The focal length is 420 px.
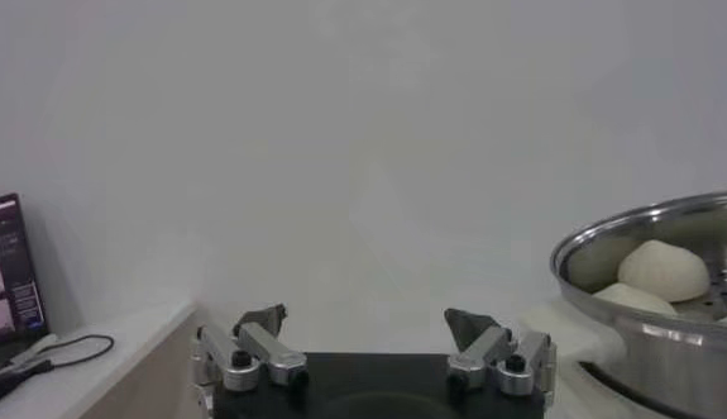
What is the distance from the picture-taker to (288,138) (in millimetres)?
671

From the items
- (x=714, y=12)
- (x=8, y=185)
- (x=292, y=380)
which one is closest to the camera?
(x=292, y=380)

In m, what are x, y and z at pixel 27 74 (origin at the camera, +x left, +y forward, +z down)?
(0.568, 0.679, -0.228)

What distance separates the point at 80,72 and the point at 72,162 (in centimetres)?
15.1

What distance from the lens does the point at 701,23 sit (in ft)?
1.968

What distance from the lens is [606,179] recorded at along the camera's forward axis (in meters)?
0.648

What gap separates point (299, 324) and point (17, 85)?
0.628m

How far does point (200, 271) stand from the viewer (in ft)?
2.316

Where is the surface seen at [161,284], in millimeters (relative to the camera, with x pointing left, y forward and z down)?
(354, 713, 130)

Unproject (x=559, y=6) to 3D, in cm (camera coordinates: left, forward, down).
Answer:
(-28.8, 61.8, -29.7)

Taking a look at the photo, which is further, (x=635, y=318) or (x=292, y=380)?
(x=635, y=318)

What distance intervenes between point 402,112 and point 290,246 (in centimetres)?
28.4

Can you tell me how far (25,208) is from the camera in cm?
70.8

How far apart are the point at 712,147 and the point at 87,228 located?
100.9 centimetres

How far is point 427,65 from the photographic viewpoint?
0.644m

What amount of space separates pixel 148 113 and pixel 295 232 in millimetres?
313

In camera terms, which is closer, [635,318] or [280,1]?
[635,318]

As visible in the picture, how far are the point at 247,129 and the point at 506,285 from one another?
49.2cm

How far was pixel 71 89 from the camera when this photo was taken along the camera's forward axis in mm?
679

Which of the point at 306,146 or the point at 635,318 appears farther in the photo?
the point at 306,146

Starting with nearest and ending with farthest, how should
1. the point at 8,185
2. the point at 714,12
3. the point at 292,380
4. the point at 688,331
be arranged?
the point at 292,380 < the point at 688,331 < the point at 714,12 < the point at 8,185

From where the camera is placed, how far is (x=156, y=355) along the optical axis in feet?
2.387

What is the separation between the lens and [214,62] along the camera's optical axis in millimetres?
662
